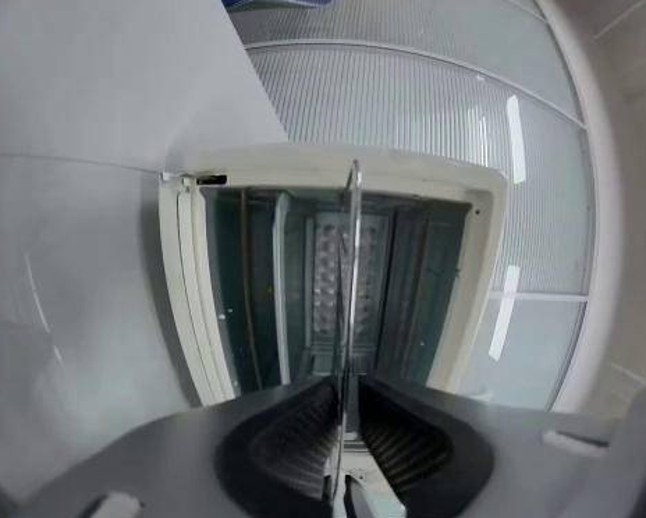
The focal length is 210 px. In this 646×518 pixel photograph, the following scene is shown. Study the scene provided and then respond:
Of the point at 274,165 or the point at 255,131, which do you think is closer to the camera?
the point at 274,165

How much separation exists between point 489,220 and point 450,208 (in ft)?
0.116

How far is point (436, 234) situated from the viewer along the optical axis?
186mm

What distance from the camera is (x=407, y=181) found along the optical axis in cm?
13.0

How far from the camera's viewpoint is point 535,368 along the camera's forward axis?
0.706 meters

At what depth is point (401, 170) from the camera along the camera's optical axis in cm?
12.6

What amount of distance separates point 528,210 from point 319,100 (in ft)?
3.312

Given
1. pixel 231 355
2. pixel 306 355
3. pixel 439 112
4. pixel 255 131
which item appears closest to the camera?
pixel 231 355

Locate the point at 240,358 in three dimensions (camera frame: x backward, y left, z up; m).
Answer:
(-0.242, 0.107, -0.124)

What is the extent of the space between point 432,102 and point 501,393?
1.436 metres

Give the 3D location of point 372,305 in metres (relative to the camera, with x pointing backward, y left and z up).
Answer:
(-0.401, -0.098, -0.093)

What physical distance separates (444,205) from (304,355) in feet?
1.193

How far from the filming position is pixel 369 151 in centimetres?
12.4

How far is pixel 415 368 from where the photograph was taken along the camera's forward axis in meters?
0.204

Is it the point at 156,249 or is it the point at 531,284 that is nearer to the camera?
the point at 156,249

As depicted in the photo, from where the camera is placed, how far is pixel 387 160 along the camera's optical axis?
0.408ft

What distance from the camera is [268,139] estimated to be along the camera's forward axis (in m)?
0.343

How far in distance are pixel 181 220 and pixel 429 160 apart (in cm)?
17.5

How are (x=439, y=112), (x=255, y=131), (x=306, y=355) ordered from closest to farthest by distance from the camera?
(x=255, y=131)
(x=306, y=355)
(x=439, y=112)

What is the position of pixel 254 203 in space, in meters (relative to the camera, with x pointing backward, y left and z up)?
(-0.217, 0.073, 0.058)

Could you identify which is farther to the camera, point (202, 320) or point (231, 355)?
point (231, 355)

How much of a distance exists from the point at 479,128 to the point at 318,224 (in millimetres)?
884

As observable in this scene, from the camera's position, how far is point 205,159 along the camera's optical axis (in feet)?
0.441
